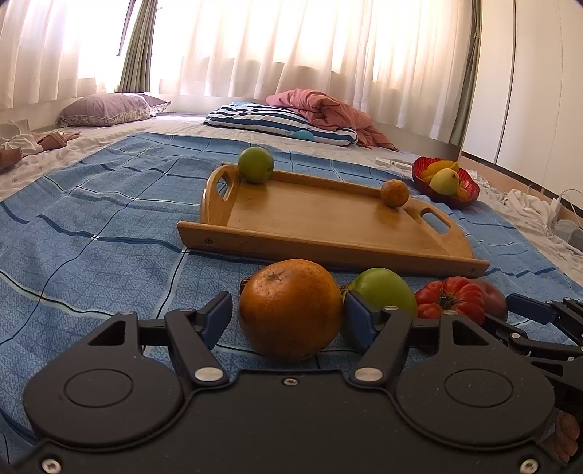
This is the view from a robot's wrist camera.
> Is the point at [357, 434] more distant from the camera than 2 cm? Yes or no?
yes
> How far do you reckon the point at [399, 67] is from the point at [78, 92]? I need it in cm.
191.6 cm
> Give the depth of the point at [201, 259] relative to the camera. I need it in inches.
9.2 in
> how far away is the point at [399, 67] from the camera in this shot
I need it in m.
1.484 m
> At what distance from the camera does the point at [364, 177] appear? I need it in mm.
667 mm
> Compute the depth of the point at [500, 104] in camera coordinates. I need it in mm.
1123 mm
